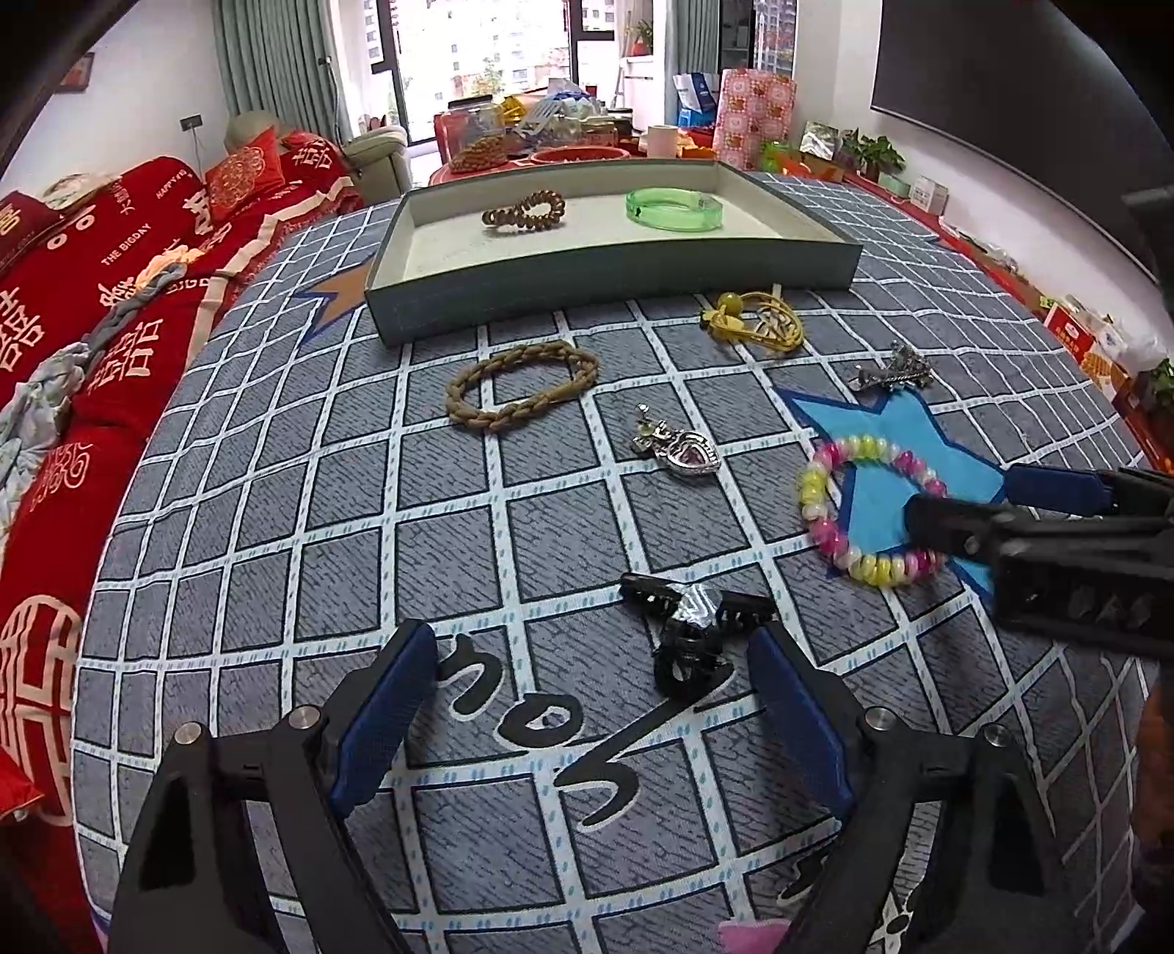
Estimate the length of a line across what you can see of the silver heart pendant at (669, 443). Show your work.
True size ≈ 3.2 cm
Edges: (637, 427), (718, 468)
Size in pixels = sqrt((718 - 637)^2 + (468 - 427)^2) = 91 px
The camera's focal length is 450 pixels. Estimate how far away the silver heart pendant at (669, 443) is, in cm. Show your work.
Depth = focal length * true size / size in pixels = 450 * 3.2 / 91 = 15.8 cm
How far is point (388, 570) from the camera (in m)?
0.134
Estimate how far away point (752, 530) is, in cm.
13.9
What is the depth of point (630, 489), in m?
0.149
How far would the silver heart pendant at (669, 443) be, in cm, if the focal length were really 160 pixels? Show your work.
Depth = focal length * true size / size in pixels = 160 * 3.2 / 91 = 5.6 cm
